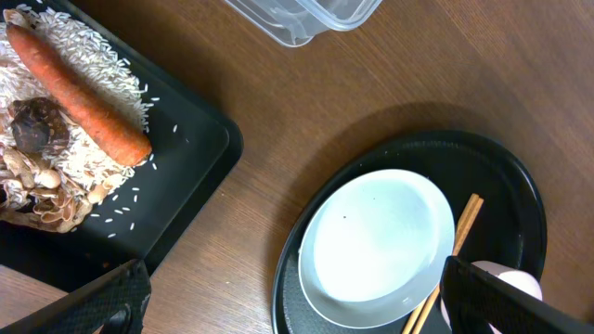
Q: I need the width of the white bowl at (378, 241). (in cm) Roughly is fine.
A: The real width of the white bowl at (378, 241) is roughly 19 centimeters.
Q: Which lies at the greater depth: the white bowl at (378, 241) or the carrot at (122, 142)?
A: Of the white bowl at (378, 241) and the carrot at (122, 142), the one with the larger depth is the white bowl.
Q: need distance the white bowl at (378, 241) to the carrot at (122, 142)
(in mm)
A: The distance separating the white bowl at (378, 241) and the carrot at (122, 142) is roughly 273 millimeters.
